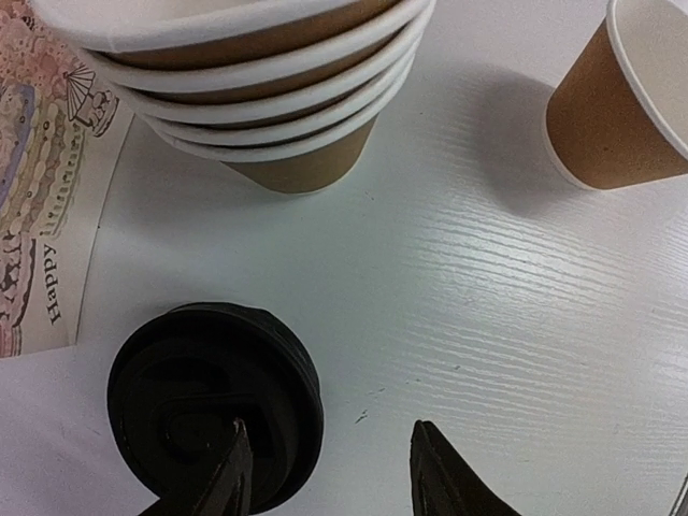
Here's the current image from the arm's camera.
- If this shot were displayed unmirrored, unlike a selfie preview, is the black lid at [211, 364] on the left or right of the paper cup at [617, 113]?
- Left
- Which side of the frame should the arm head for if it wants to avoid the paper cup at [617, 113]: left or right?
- Left
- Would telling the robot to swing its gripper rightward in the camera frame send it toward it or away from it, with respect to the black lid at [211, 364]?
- Away from it
